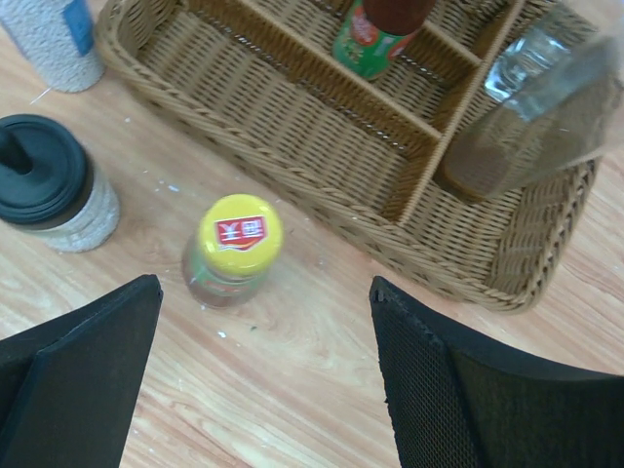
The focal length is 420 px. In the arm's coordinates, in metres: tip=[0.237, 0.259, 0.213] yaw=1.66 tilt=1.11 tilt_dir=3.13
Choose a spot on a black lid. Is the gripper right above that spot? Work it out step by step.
Black lid: pixel (26, 168)
Spot straight below the gripper: (225, 311)
Offset right in the image ≈ -0.113 m
Offset up in the image ≈ 0.067 m
Image right, in the arm's axes = (cos(yaw), sin(yaw)) = (cos(1.66), sin(1.66)) = (-0.089, 0.996)
Image up, in the arm's axes = (-sin(yaw), cos(yaw)) = (-0.996, -0.089)
Move = offset right × image right + offset up × image up = -0.113 × (-0.089, 0.996) + 0.067 × (-0.996, -0.089) = (-0.057, -0.119) m
Goal = tip + move = (0.237, 0.259) + (-0.057, -0.119) = (0.180, 0.140) m
Distance to move = √((-0.057)² + (-0.119)²) = 0.132 m
Lined up (within 0.02 m)? 0.132 ≥ 0.02, so no
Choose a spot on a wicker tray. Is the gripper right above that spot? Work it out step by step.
Wicker tray: pixel (339, 138)
Spot straight below the gripper: (225, 311)
Offset right in the image ≈ 0.098 m
Offset up in the image ≈ 0.153 m
Image right, in the arm's axes = (cos(yaw), sin(yaw)) = (cos(1.66), sin(1.66)) = (-0.089, 0.996)
Image up, in the arm's axes = (-sin(yaw), cos(yaw)) = (-0.996, -0.089)
Move = offset right × image right + offset up × image up = 0.098 × (-0.089, 0.996) + 0.153 × (-0.996, -0.089) = (-0.161, 0.084) m
Goal = tip + move = (0.237, 0.259) + (-0.161, 0.084) = (0.076, 0.343) m
Distance to move = √((-0.161)² + 0.084²) = 0.182 m
Lined up (within 0.02 m)? 0.182 ≥ 0.02, so no
